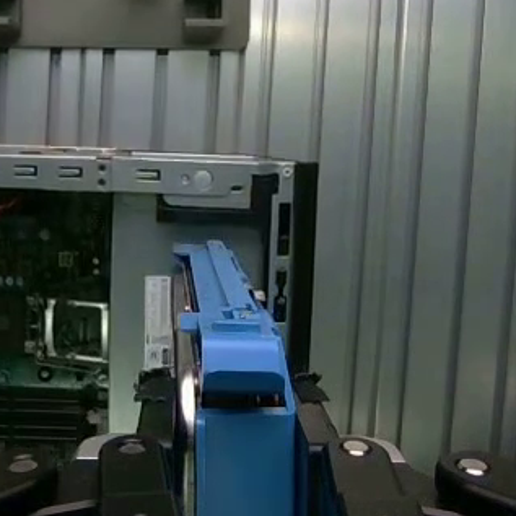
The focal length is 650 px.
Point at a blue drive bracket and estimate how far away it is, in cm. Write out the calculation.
Pixel: (248, 402)
Edges: (201, 392), (290, 385)
Apparent size = √((290 − 201)² + (392 − 385)²) = 89 px
Actual size ≈ 1.9 cm
Distance = focal length × actual size ÷ apparent size = 650 × 1.9 ÷ 89 = 13.9 cm
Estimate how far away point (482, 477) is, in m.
0.103
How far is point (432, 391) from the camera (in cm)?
49.6
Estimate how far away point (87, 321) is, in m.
0.468
